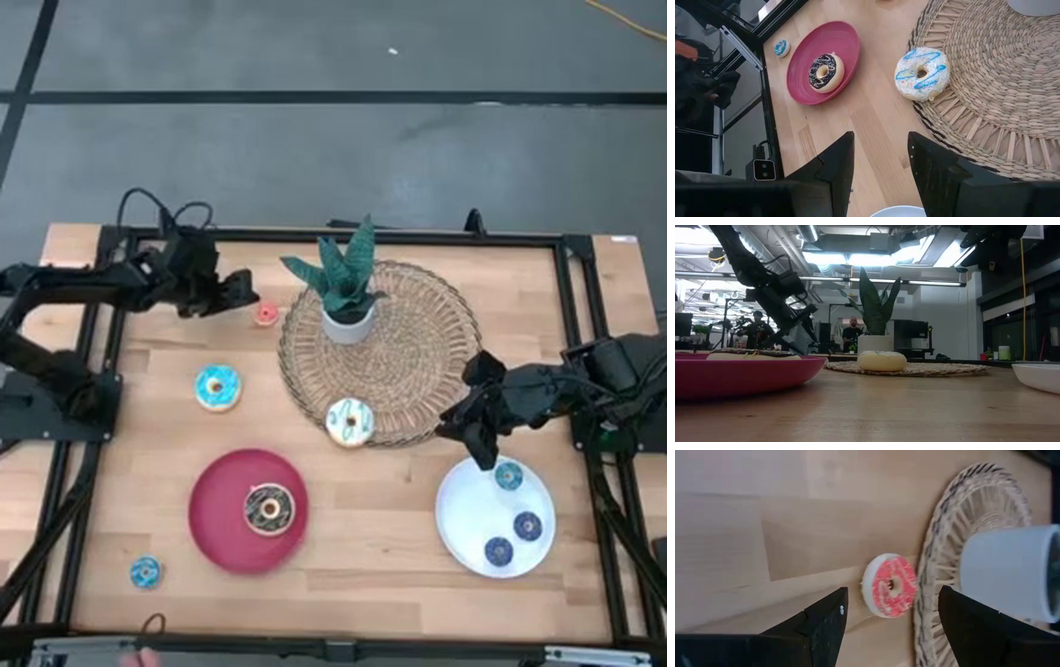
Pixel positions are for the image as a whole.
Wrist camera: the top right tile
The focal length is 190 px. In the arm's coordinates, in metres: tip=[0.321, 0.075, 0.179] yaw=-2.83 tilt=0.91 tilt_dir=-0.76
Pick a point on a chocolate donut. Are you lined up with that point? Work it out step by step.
Chocolate donut: pixel (822, 71)
Where the gripper would land if lowered vertically: (946, 169)
Gap right in the image ≈ -0.208 m
Gap up in the image ≈ 0.198 m
Image right, in the arm's axes = (cos(yaw), sin(yaw)) = (cos(-2.83), sin(-2.83)) = (-0.952, -0.307)
Image up, in the arm's axes = (-sin(yaw), cos(yaw)) = (0.307, -0.952)
Move = gap right * image right + gap up * image up = -0.208 * (-0.952, -0.307) + 0.198 * (0.307, -0.952) = (0.259, -0.125) m
Target = tip + move = (0.321, 0.075) + (0.259, -0.125) = (0.580, -0.050) m
Length of the move = sqrt(0.259^2 + (-0.125)^2) = 0.288 m
Lined up (within 0.02 m)? 0.288 >= 0.02, so no
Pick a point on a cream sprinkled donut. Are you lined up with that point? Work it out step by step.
Cream sprinkled donut: pixel (921, 71)
Where the gripper would land if lowered vertically: (946, 169)
Gap right in the image ≈ -0.012 m
Gap up in the image ≈ 0.140 m
Image right, in the arm's axes = (cos(yaw), sin(yaw)) = (cos(-2.83), sin(-2.83)) = (-0.952, -0.307)
Image up, in the arm's axes = (-sin(yaw), cos(yaw)) = (0.307, -0.952)
Move = gap right * image right + gap up * image up = -0.012 * (-0.952, -0.307) + 0.140 * (0.307, -0.952) = (0.054, -0.130) m
Target = tip + move = (0.321, 0.075) + (0.054, -0.130) = (0.375, -0.055) m
Length of the move = sqrt(0.054^2 + (-0.130)^2) = 0.141 m
Lined up (within 0.02 m)? 0.141 >= 0.02, so no
